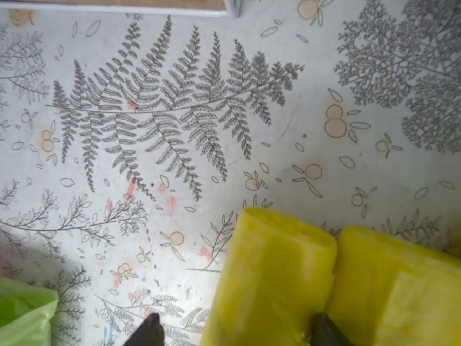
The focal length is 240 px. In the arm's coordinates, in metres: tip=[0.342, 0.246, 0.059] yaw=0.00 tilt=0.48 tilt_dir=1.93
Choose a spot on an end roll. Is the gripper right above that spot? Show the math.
End roll: at (268, 273)
Where the gripper would land: (238, 326)
Gap right in the image ~ 0.012 m
Gap up in the image ~ 0.022 m
Image right, in the arm's axes = (cos(yaw), sin(yaw)) = (cos(0.00), sin(0.00)) = (1.000, 0.000)
Image up, in the arm's axes = (-sin(yaw), cos(yaw)) = (0.000, 1.000)
Move = gap right * image right + gap up * image up = 0.012 * (1.000, 0.000) + 0.022 * (0.000, 1.000) = (0.012, 0.022) m
Target = tip + move = (0.342, 0.246) + (0.012, 0.022) = (0.354, 0.268) m
Distance to move = sqrt(0.012**2 + 0.022**2) = 0.025 m
Lined up (within 0.02 m)? 0.025 >= 0.02, so no
